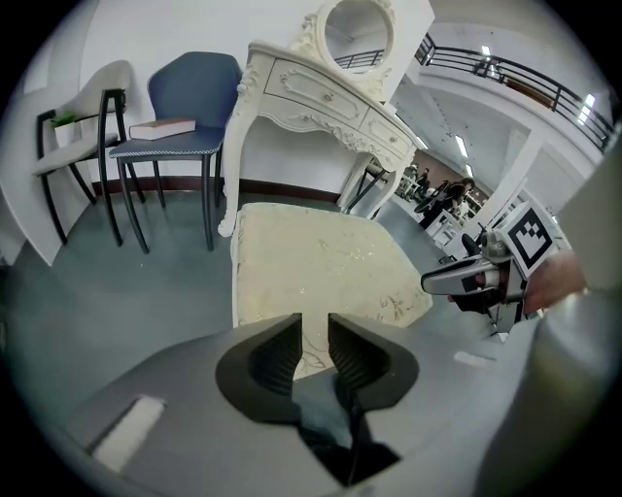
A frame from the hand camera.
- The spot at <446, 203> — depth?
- About 86.1 inches.
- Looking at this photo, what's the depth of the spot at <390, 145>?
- About 23.7 inches.
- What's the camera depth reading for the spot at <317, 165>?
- About 40.1 inches.
